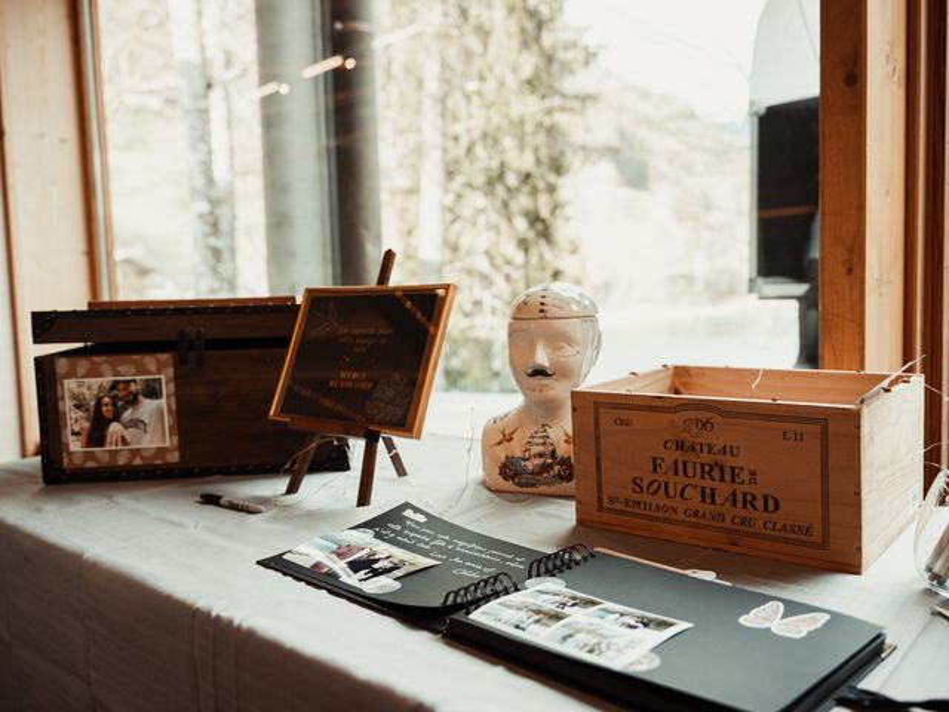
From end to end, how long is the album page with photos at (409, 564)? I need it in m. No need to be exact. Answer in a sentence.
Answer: It's about 0.3 meters long.
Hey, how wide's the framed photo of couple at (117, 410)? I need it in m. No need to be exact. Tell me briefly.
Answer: 0.2 meters
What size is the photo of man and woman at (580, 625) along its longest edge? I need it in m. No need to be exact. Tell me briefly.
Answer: 0.2 meters end to end.
